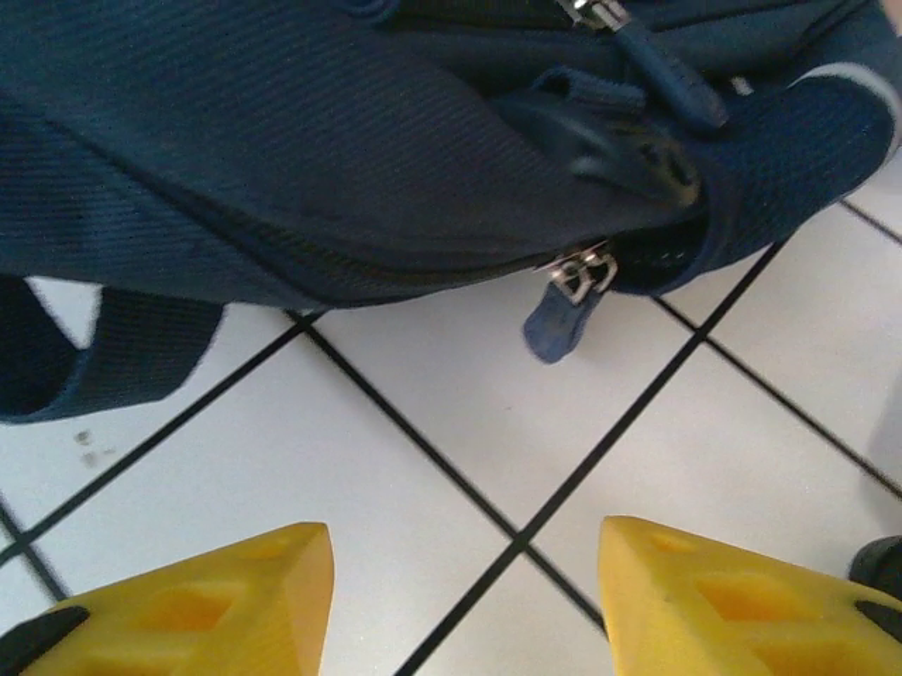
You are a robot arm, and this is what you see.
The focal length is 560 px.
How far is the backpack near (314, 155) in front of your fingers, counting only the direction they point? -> ~0.011 m.
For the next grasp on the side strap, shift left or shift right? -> Left.
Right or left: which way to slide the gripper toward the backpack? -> Left.
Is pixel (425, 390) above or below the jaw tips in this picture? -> Above.
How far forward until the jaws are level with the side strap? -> ~0.020 m.
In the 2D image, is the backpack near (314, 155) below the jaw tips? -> No.
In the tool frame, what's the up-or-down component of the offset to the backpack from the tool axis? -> 0.062 m up.
